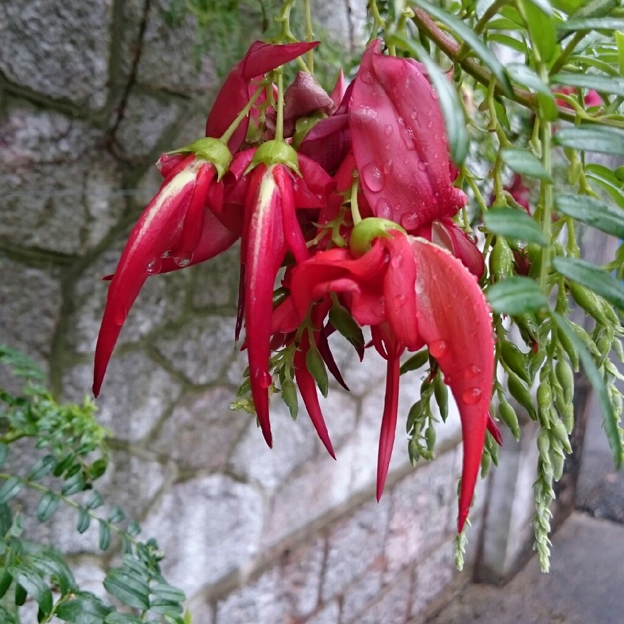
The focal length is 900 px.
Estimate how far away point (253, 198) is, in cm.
23.8
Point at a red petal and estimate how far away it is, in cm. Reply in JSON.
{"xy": [457, 348], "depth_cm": 21.1}
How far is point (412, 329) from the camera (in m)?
0.212
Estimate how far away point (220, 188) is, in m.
0.246
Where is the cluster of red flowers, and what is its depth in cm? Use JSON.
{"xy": [325, 238], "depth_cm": 24.8}
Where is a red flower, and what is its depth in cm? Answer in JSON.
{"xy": [412, 320], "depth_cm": 21.2}
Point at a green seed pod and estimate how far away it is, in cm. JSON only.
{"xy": [521, 393], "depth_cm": 26.2}
